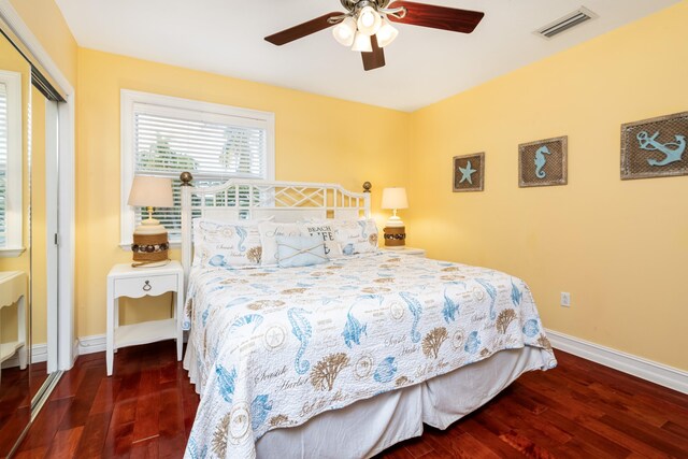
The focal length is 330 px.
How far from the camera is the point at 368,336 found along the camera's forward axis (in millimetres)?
1487

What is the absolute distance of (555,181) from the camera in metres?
2.89

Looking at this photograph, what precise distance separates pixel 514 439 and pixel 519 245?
6.30 feet

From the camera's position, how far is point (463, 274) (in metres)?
2.16

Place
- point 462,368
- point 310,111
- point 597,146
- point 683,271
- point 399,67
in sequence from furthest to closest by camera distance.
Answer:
point 310,111
point 399,67
point 597,146
point 683,271
point 462,368

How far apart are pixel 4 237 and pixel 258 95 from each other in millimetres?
2407

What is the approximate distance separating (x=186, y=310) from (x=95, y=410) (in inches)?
28.3

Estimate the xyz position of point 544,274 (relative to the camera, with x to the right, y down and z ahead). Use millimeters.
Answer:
(1806, 407, 3014)

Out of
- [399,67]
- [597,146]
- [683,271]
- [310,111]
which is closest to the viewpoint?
[683,271]

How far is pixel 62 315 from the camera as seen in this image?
2.41 meters

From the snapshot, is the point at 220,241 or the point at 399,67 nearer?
the point at 220,241

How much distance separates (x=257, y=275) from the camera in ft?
7.32

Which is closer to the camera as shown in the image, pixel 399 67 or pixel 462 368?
pixel 462 368

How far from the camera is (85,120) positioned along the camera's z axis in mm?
2705

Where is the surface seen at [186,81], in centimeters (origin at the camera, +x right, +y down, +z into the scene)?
(-145, -136, 308)

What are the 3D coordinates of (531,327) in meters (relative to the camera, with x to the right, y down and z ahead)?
(1.18, 0.61, 2.10)

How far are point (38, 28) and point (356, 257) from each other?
2.56 m

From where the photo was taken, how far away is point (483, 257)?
356 centimetres

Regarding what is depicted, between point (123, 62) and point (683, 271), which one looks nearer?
point (683, 271)

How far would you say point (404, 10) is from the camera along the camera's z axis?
1.72 m

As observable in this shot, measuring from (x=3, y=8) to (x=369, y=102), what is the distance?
322 cm

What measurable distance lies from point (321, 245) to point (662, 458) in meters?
2.28

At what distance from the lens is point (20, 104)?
69.6 inches
